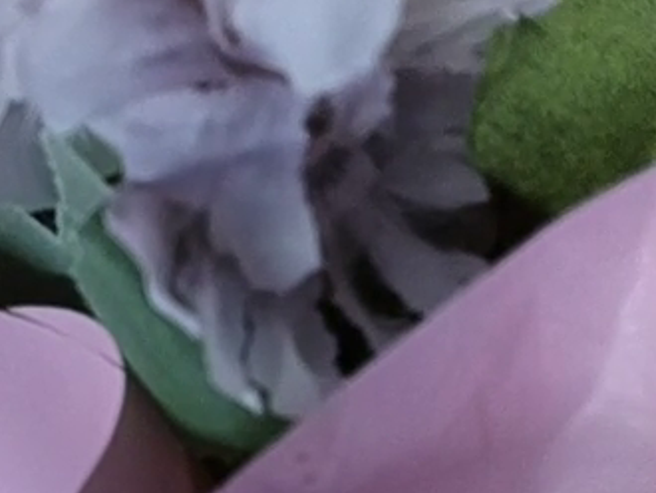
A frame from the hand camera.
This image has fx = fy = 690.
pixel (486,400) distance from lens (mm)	66
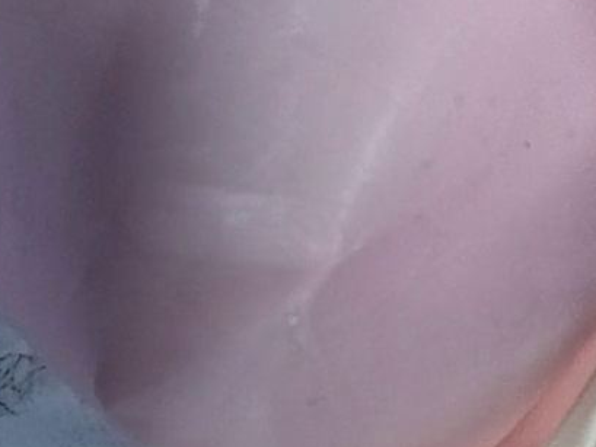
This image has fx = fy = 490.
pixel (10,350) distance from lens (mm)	113
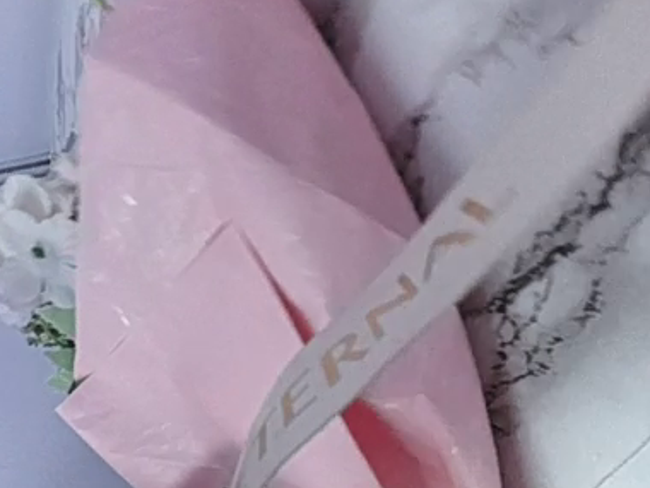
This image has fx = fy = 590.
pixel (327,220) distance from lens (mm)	139
